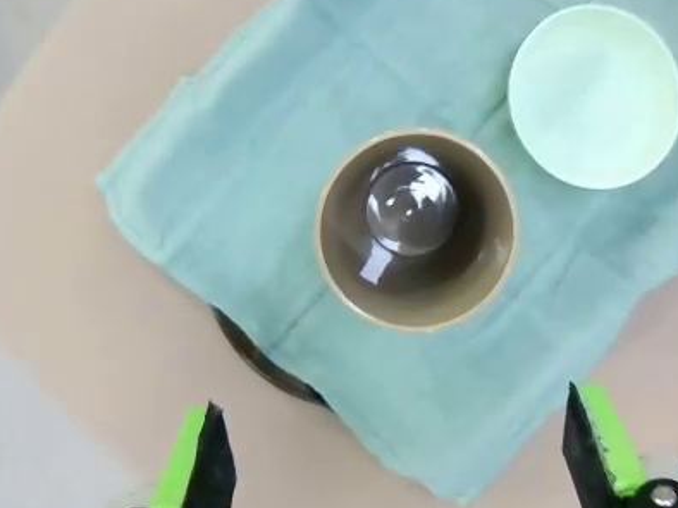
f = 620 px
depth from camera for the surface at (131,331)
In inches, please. Its depth is about 17.9in.
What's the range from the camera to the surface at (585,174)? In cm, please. Roughly 35.5cm from the viewpoint.
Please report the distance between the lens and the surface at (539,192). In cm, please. Around 40.9cm.
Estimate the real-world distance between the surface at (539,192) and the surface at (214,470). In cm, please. Just about 33.7cm.
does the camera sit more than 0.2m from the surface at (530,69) Yep.
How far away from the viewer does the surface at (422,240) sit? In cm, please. Depth: 42.2cm.
